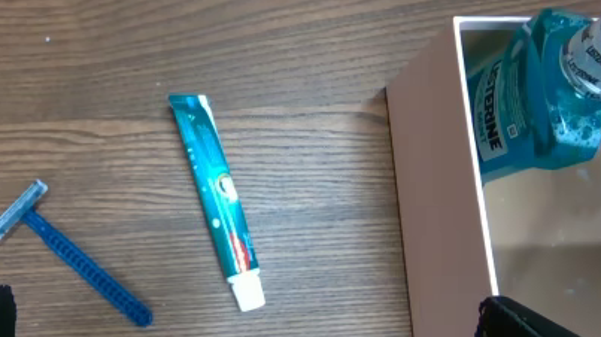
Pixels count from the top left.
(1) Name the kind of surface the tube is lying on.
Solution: a brown wood-grain surface
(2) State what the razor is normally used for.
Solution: shaving hair
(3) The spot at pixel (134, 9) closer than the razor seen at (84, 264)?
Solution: no
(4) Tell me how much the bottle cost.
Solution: I can't tell the bottle's price from the photo.
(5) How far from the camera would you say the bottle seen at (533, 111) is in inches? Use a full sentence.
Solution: The bottle seen at (533, 111) appears at a camera distance of 9.3 inches.
